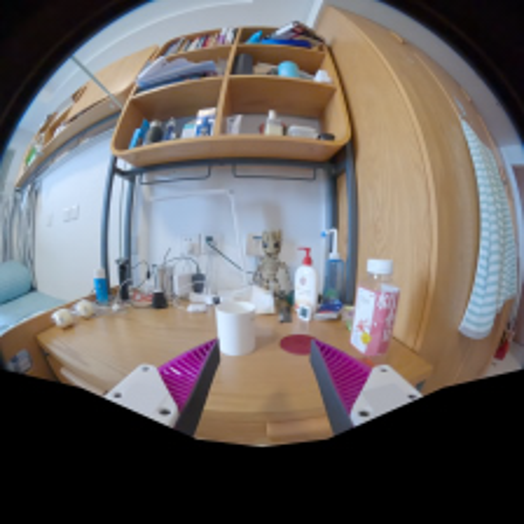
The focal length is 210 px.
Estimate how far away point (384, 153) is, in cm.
39.8
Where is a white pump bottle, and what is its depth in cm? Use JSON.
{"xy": [305, 286], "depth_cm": 56.1}
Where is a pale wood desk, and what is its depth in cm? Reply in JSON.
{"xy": [141, 352], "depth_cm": 31.4}
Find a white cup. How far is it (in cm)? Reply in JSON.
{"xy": [239, 326], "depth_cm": 34.0}
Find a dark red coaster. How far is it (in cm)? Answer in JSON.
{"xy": [300, 345], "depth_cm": 39.2}
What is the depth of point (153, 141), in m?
0.515
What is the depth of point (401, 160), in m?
0.340
